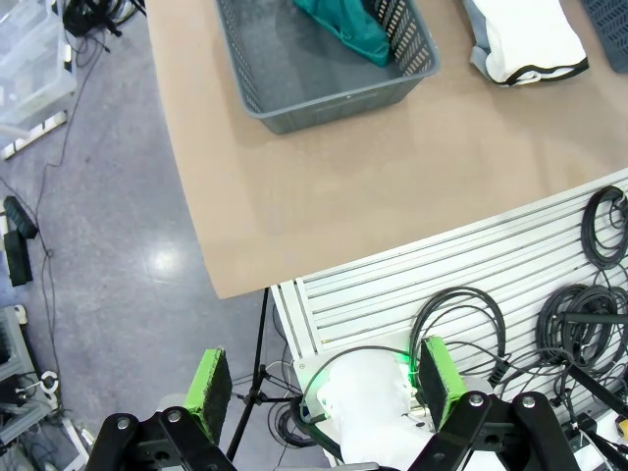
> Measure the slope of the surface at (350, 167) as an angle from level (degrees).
0°
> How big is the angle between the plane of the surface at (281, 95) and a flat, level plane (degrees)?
0°
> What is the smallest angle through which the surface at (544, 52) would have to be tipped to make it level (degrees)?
9°
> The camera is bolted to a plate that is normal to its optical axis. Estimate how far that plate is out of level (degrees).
4°
